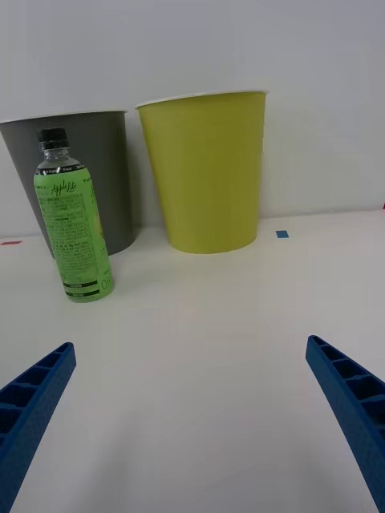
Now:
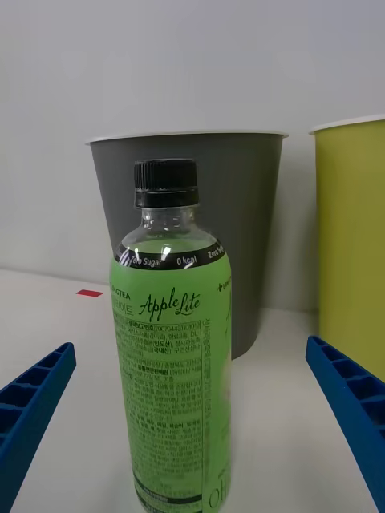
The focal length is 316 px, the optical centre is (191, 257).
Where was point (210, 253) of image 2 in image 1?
[77, 166]
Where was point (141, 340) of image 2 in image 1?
[54, 206]
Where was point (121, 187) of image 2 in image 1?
[27, 150]
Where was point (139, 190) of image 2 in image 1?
[41, 142]
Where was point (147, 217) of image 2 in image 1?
[47, 154]
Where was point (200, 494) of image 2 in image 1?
[96, 280]
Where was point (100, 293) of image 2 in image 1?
[20, 241]
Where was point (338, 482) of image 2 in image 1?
[165, 276]
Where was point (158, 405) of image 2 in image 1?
[67, 236]
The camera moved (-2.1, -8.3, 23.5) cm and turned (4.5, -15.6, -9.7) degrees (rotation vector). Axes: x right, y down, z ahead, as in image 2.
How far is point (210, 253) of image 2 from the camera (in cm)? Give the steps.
In image 1: (77, 166)
Lens distortion: small
Corrected for the turn = (77, 166) rotated by (-4.5, 15.6, 9.7) degrees = (182, 187)
Disparity in y = 187 - 253 = -66 px
Pixels from centre = 187 - 257 = -70 px
Depth = (focal length × move down - pixels from centre × move ahead) / disparity = (316 × (-8.3) - (-70) × 23.5) / (-66) = (-2622.8 - (-1645)) / (-66) = -977.8 / (-66) = 14.8 cm
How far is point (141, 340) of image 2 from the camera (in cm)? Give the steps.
In image 1: (54, 206)
Lens distortion: small
Corrected for the turn = (54, 206) rotated by (-4.5, 15.6, 9.7) degrees = (156, 220)
Disparity in y = 220 - 340 = -120 px
Pixels from centre = 220 - 257 = -37 px
Depth = (focal length × move down - pixels from centre × move ahead) / disparity = (316 × (-8.3) - (-37) × 23.5) / (-120) = (-2622.8 - (-869.5)) / (-120) = -1753.3 / (-120) = 14.6 cm
